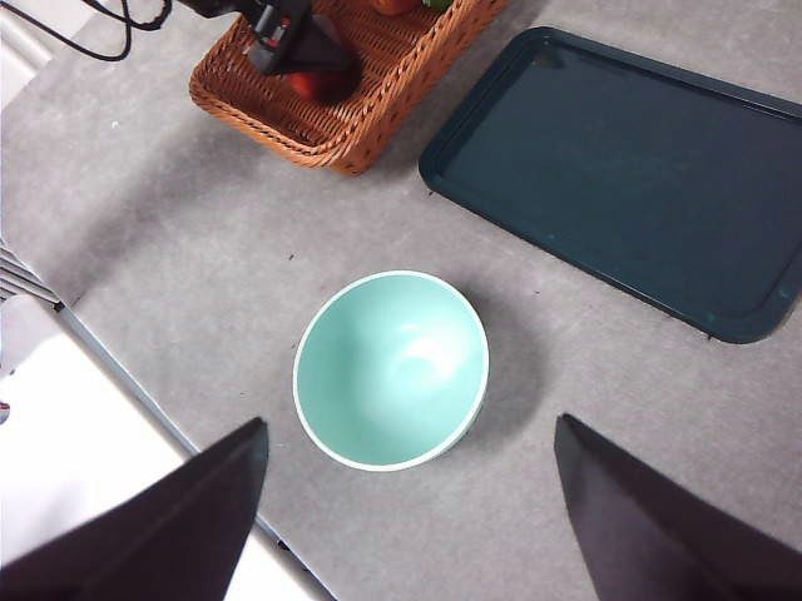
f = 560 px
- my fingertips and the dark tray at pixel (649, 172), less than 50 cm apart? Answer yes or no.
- Yes
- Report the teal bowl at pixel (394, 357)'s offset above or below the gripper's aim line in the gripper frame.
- Down: 10.3 cm
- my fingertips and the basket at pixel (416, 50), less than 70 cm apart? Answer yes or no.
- Yes
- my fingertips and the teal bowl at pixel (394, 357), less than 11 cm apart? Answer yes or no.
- No
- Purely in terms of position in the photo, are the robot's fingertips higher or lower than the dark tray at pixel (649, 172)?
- Lower
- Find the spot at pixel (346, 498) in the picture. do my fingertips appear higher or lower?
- Higher
